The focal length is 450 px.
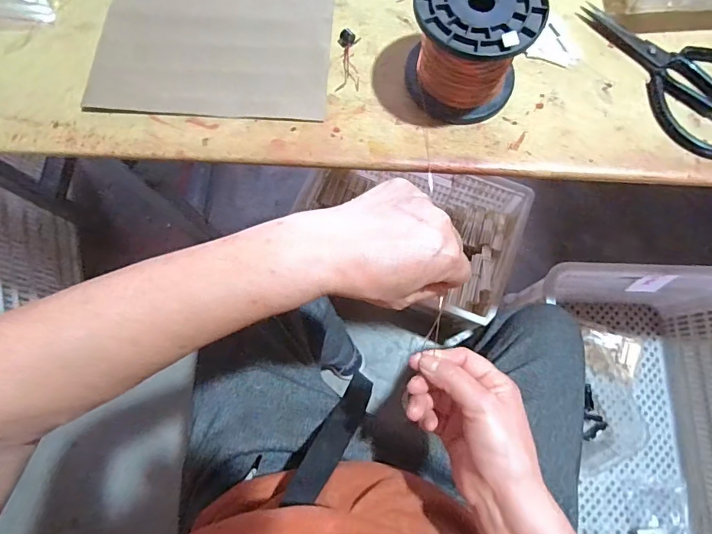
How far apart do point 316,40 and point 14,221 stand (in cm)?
84.0

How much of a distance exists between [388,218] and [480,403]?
146mm

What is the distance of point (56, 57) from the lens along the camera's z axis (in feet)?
1.34

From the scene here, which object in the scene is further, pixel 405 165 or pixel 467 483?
pixel 405 165

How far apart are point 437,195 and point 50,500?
1010 millimetres

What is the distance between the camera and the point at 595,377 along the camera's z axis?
102.6 cm

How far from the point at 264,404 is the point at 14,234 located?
2.359 feet

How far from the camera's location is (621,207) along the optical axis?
1.09 metres

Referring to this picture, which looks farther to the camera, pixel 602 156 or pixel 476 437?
pixel 602 156

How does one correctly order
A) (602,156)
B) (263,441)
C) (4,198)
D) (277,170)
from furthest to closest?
(277,170), (4,198), (263,441), (602,156)

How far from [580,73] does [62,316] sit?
43.6 centimetres

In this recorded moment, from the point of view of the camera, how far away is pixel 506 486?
0.989ft

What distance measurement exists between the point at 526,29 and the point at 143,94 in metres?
0.32

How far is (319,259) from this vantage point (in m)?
0.26

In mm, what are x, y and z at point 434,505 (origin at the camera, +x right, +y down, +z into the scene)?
(72, 213, 416)

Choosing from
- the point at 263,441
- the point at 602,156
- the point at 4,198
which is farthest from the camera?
the point at 4,198

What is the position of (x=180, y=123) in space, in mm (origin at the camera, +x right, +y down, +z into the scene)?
(-150, -124, 387)

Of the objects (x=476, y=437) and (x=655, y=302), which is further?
(x=655, y=302)

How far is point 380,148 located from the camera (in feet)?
1.23

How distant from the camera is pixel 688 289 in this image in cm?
93.2

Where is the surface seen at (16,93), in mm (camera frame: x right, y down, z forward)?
(-298, -154, 403)

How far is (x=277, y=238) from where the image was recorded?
265 mm

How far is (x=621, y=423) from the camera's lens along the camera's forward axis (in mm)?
997
